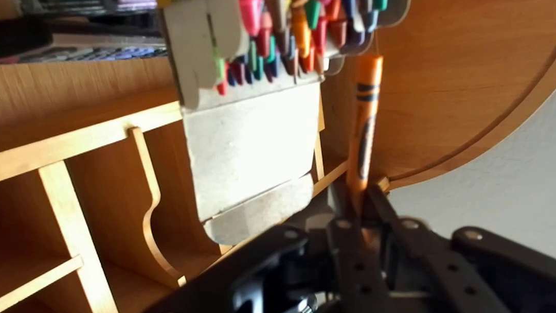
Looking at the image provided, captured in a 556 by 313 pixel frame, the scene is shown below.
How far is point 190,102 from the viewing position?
0.141 meters

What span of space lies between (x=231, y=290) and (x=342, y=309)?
0.029 m

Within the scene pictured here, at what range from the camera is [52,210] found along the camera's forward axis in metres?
0.270

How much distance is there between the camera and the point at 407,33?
0.507 meters

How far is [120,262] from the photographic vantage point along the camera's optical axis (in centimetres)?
40.9

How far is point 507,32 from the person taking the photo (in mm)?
444

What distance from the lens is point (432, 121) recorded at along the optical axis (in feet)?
1.732

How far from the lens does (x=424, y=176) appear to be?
1.865 feet

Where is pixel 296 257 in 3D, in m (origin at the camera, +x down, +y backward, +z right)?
(0.031, -0.114, 0.006)

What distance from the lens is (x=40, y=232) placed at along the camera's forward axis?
29.6 centimetres

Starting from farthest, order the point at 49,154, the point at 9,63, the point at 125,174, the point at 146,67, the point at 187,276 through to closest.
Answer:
the point at 146,67 > the point at 187,276 > the point at 125,174 > the point at 49,154 > the point at 9,63

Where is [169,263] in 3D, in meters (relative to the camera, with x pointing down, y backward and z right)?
(0.114, -0.400, -0.115)

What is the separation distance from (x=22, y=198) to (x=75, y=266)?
0.225ft

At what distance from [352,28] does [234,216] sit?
10.2 centimetres

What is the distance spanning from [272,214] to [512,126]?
0.419m

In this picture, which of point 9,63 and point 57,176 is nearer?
point 9,63

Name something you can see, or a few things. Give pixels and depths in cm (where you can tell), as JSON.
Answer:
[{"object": "orange crayon", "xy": [366, 117], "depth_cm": 13.4}, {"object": "packed crayons", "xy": [301, 32]}]

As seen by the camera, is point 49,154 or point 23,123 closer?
point 49,154
